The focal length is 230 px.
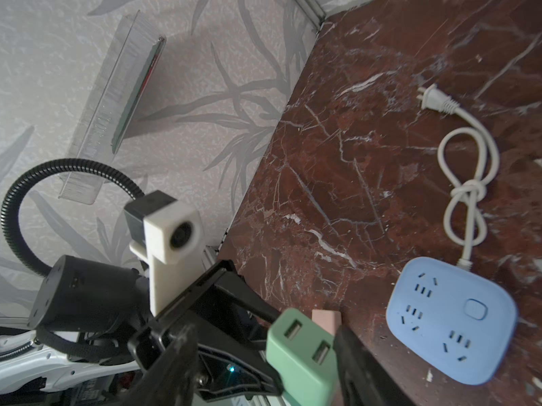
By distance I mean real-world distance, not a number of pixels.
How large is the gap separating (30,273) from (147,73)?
530mm

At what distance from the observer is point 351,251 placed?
37.6 centimetres

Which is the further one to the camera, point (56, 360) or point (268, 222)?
point (268, 222)

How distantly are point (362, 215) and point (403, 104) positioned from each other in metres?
0.182

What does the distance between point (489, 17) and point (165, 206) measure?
18.72 inches

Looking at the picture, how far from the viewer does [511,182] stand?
26.2 cm

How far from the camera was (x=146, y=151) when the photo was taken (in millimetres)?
575

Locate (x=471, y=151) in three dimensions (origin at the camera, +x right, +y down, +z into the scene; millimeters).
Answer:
(251, -61, 297)

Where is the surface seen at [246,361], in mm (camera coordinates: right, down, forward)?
(-15, 91, 139)

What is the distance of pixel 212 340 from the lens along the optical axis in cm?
15.0

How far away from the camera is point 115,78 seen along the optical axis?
1.316 ft

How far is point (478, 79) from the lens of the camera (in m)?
0.315

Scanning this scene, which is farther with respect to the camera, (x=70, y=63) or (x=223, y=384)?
(x=70, y=63)

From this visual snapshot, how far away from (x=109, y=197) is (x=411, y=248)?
2.141 ft

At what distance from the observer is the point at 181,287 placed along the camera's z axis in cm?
18.9

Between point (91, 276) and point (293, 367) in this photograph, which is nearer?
point (293, 367)

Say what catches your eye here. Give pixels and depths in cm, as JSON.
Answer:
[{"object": "plug", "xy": [301, 358], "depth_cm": 11.8}]

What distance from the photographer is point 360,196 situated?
0.392 m
